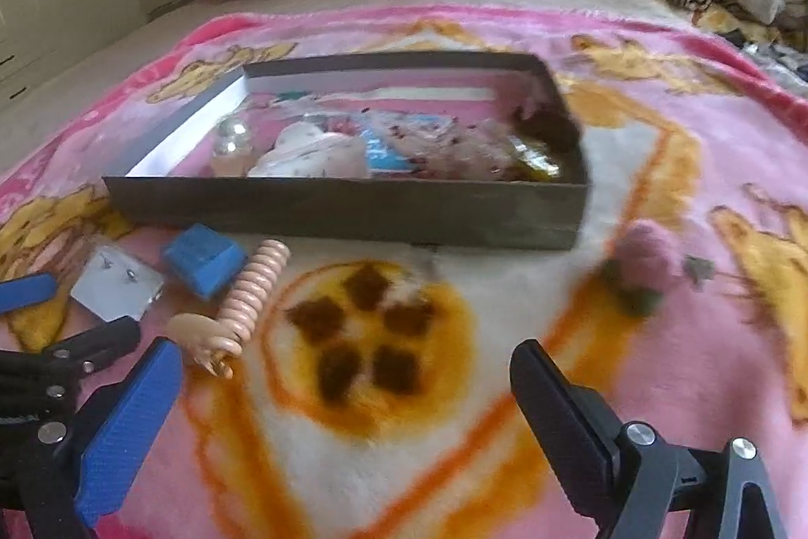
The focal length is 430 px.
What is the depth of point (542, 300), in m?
0.173
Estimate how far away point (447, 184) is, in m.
0.191
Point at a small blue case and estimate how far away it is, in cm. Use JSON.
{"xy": [205, 258], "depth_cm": 19.8}
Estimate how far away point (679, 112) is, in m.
0.289
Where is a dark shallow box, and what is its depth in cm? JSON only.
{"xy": [350, 206], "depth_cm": 21.4}
